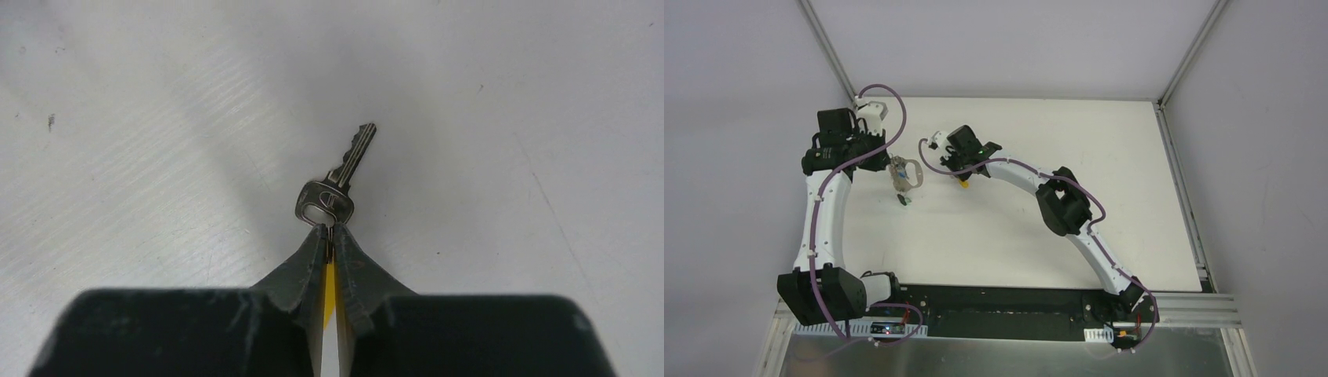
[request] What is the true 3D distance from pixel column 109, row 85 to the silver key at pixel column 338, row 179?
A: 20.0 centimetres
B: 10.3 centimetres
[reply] B
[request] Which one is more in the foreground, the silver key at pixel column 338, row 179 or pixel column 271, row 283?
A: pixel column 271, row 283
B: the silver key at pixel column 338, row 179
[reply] A
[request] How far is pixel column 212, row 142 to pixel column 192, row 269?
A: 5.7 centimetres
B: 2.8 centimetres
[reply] A
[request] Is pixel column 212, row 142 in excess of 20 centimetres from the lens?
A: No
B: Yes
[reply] A
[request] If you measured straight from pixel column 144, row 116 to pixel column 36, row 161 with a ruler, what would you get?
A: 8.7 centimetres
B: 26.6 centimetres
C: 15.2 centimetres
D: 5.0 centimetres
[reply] D
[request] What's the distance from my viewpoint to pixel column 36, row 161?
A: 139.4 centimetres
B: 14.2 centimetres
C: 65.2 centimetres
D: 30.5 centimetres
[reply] B
